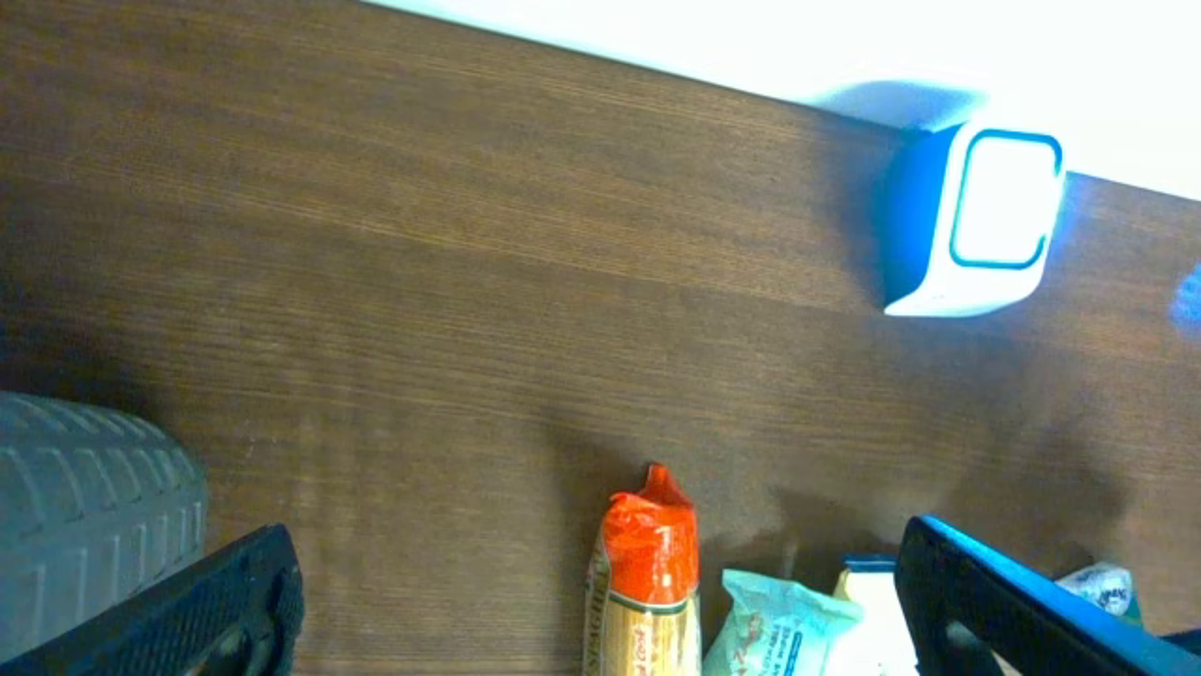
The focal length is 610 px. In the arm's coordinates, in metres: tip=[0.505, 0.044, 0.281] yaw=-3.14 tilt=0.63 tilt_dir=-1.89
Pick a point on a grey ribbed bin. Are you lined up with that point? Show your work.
Grey ribbed bin: pixel (102, 481)
Where the gripper would land, going straight down: (495, 456)
Error right in the image ≈ -0.155 m
Error up in the image ≈ -0.004 m
Image right, in the arm's axes = (cos(yaw), sin(yaw)) = (cos(-3.14), sin(-3.14)) = (-1.000, -0.002)
Image up, in the arm's axes = (-sin(yaw), cos(yaw)) = (0.002, -1.000)
Move = error right · image right + error up · image up = -0.155 · (-1.000, -0.002) + (-0.004) · (0.002, -1.000) = (0.155, 0.004) m
Goal = tip + move = (0.505, 0.044) + (0.155, 0.004) = (0.660, 0.048) m
Length of the move = √(0.155² + 0.004²) = 0.155 m
Lined up (within 0.02 m)? 0.155 ≥ 0.02, so no
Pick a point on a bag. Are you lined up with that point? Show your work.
Bag: pixel (644, 571)
Where the gripper would land, going straight down: (495, 456)
Error right in the image ≈ 0.079 m
Error up in the image ≈ -0.059 m
Image right, in the arm's axes = (cos(yaw), sin(yaw)) = (cos(-3.14), sin(-3.14)) = (-1.000, -0.002)
Image up, in the arm's axes = (-sin(yaw), cos(yaw)) = (0.002, -1.000)
Move = error right · image right + error up · image up = 0.079 · (-1.000, -0.002) + (-0.059) · (0.002, -1.000) = (-0.079, 0.059) m
Goal = tip + move = (0.505, 0.044) + (-0.079, 0.059) = (0.426, 0.103) m
Length of the move = √((-0.079)² + 0.059²) = 0.099 m
Lined up (within 0.02 m)? 0.099 ≥ 0.02, so no
